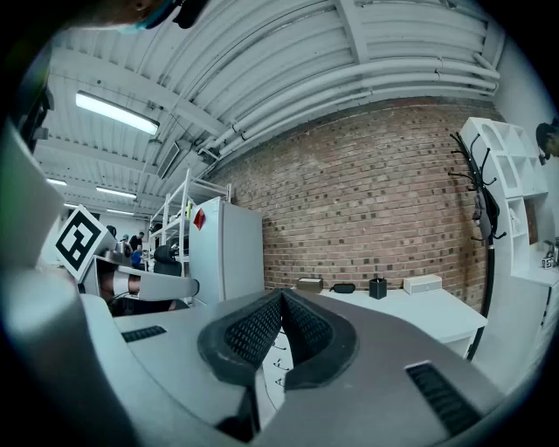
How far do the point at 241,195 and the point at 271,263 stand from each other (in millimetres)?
981

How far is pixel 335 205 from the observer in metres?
1.093

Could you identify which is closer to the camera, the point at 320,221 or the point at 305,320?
the point at 305,320

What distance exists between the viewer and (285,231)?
1.315m

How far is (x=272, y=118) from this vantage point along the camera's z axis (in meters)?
1.242

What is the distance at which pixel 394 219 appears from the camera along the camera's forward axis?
844mm

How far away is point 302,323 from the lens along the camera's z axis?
0.260 feet

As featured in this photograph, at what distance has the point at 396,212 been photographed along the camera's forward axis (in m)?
0.841

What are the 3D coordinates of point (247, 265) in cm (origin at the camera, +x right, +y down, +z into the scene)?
(-30.5, 36.5, 112.1)

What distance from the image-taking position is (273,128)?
1349 millimetres

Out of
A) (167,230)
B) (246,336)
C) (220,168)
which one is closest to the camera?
(246,336)

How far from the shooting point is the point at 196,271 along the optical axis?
1.006 m

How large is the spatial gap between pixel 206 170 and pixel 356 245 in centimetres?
249.2

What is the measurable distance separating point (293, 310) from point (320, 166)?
1.330 metres

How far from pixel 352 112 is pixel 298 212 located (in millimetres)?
1275

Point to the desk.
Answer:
(420,306)

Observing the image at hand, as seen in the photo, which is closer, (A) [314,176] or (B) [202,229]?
(B) [202,229]

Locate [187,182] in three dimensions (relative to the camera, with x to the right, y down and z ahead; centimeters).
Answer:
(-101.8, -45.1, 120.7)
